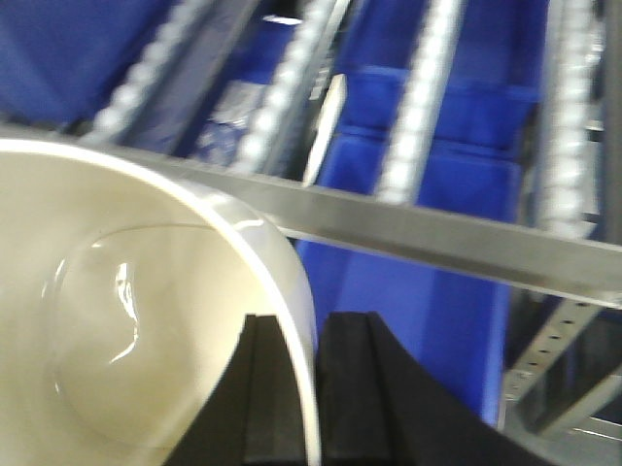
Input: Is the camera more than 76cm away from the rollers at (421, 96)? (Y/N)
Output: N
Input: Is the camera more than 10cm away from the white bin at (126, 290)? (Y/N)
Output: Y
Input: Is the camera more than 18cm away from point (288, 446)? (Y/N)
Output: N
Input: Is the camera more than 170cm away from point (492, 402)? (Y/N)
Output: N
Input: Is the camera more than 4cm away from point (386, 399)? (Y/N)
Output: Y
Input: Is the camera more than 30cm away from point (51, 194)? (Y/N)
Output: N
